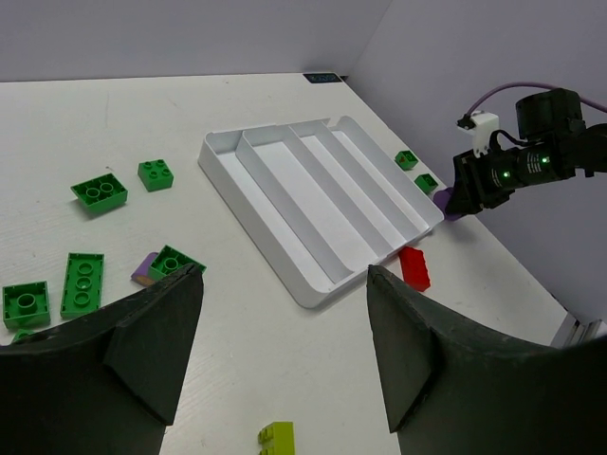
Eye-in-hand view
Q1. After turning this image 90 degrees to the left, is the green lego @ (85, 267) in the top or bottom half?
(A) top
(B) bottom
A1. (B) bottom

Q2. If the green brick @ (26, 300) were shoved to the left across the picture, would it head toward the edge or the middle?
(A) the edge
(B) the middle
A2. (A) the edge

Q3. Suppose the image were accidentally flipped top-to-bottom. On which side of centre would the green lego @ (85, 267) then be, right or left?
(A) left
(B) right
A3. (A) left

